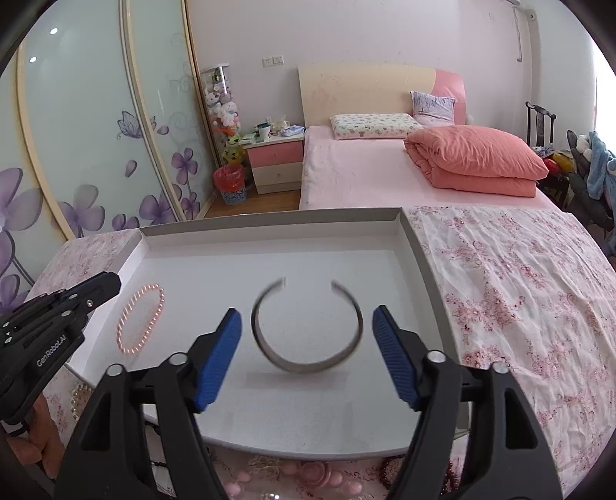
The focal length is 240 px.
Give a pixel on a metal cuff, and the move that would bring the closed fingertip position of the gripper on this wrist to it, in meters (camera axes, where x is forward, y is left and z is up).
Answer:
[308,327], offset (0.044, 0.000, -0.022)

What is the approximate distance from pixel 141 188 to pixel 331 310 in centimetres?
141.2

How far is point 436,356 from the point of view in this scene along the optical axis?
0.229 feet

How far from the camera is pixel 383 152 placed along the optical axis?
1245mm

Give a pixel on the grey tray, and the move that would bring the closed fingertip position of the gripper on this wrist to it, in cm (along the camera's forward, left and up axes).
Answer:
(415, 248), offset (5.8, -9.1, 3.8)

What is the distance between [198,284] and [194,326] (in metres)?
0.051

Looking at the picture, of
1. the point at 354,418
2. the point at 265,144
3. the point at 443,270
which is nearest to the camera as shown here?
the point at 354,418

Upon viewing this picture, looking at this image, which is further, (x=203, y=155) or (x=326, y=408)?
(x=203, y=155)

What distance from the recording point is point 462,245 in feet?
0.710

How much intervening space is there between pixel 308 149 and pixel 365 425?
1510mm

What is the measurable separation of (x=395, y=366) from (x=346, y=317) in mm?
96

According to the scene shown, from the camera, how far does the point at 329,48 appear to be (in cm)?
140.8

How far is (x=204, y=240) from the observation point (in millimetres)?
259

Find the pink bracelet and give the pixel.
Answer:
(141, 317)

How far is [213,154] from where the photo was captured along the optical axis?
1980 millimetres

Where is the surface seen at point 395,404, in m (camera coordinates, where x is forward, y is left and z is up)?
(0.119, -0.056, -0.098)

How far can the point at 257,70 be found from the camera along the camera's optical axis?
1.539m

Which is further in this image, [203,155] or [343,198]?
[203,155]

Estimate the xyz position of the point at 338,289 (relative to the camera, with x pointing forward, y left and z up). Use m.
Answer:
(0.197, -0.026, -0.033)

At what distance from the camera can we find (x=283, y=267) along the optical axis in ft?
0.735
